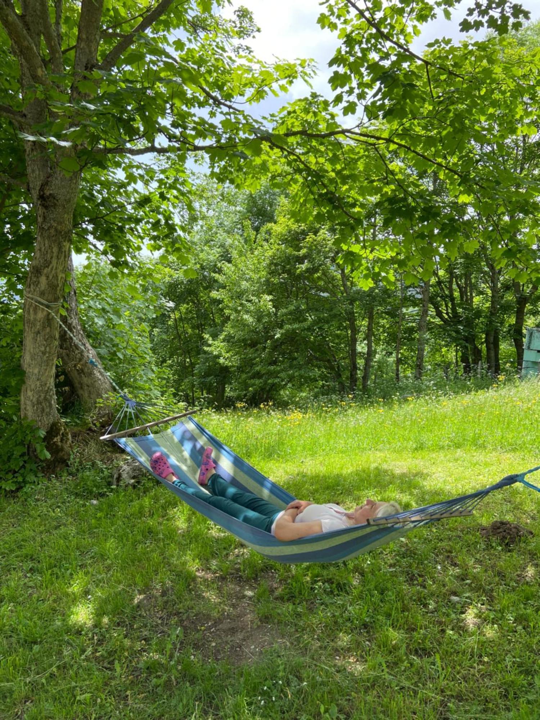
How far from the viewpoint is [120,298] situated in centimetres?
539

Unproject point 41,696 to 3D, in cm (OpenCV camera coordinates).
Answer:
(-88, 129, 168)

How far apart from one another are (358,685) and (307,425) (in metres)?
3.94

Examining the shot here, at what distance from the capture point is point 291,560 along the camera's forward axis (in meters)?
1.97

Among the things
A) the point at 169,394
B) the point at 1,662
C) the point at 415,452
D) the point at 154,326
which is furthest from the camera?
the point at 154,326

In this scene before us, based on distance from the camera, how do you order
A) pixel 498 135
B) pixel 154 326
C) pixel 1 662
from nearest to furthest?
1. pixel 1 662
2. pixel 498 135
3. pixel 154 326

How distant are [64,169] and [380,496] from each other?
291cm

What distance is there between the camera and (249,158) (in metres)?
2.91

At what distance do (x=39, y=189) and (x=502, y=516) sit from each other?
385 centimetres

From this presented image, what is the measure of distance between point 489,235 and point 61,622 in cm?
313

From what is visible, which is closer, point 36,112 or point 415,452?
point 36,112

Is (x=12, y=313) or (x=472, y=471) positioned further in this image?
(x=12, y=313)

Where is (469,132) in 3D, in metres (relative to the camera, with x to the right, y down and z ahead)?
(1.16, -1.32, 2.54)

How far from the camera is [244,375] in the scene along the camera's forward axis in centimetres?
1095

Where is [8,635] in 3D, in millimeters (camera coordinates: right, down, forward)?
(-1192, 1256, 1998)

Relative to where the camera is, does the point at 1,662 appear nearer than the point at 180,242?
Yes

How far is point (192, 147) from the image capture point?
7.72ft

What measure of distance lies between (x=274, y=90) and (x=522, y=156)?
30.0 ft

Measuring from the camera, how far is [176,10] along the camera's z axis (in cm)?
334

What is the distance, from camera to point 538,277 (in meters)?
2.60

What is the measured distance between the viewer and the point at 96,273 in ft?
16.9

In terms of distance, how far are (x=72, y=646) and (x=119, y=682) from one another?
32 centimetres

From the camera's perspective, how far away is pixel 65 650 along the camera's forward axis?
1914 mm
